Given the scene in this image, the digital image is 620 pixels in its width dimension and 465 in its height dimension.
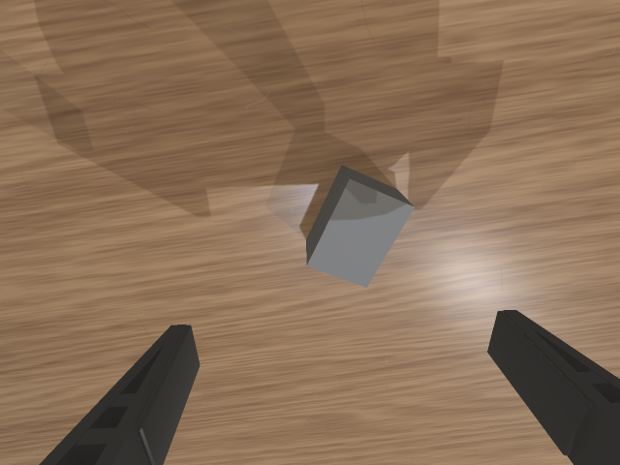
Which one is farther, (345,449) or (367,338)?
(345,449)

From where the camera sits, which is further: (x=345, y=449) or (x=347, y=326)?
(x=345, y=449)

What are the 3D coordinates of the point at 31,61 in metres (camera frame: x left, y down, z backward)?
(0.104, -0.064, -0.116)

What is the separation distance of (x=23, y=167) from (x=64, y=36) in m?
0.06

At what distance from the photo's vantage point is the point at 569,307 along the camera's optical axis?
16.9cm

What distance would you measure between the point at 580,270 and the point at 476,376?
0.08m

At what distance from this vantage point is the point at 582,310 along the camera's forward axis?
6.70 inches

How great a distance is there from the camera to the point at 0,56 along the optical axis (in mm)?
115

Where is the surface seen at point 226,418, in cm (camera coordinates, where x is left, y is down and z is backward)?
(5.3, 11.8, -19.8)

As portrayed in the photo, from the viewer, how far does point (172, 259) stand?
0.15 metres

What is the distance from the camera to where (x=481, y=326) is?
17.3 centimetres

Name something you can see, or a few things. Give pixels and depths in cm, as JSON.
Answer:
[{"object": "block", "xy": [356, 227], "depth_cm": 12.0}]

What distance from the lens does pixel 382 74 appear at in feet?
0.40

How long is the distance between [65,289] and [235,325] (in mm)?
86

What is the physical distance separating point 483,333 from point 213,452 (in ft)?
0.63

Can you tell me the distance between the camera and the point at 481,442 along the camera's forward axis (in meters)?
0.21

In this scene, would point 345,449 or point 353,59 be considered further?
point 345,449

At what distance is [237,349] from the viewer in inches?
6.90
